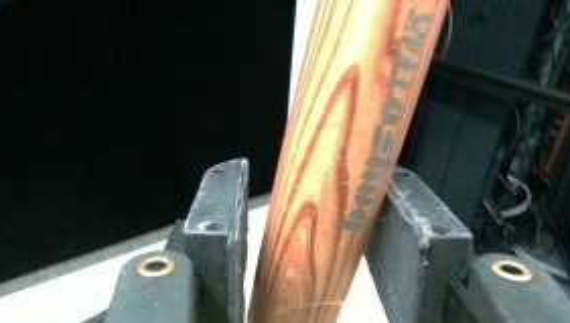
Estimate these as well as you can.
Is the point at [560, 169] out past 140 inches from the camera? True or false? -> false
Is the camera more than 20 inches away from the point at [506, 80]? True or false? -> true
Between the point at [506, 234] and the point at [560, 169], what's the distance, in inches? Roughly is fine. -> 12
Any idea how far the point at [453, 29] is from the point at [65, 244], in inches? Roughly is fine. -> 48
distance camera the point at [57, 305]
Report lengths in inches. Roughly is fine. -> 19
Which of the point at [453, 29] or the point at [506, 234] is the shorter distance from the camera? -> point at [453, 29]
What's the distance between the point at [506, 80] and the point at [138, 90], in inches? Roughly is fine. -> 36
